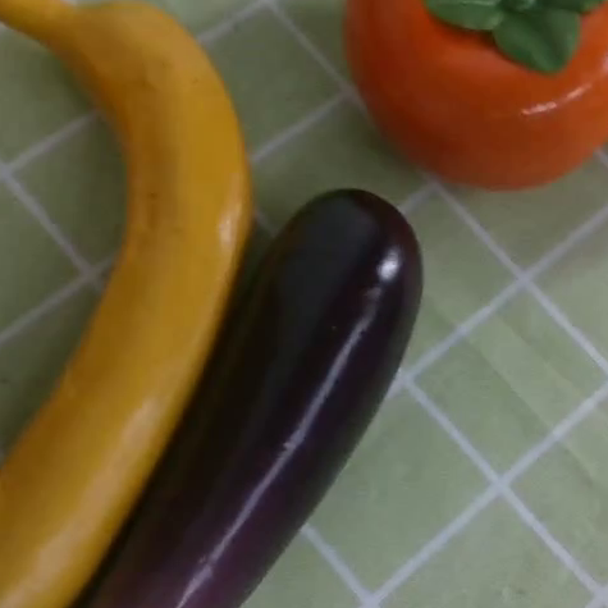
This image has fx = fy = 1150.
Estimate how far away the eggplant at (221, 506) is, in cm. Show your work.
True size ≈ 3.6 cm
Endpoints: (154, 471), (289, 542)
Size in pixels = √((289 - 154)² + (542 - 471)²) = 153 px
Distance from the camera = focal length × true size / size in pixels = 1150 × 3.6 / 153 = 27.1 cm
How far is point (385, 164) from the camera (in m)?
0.353
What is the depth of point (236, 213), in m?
0.300
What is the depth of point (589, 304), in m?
0.345
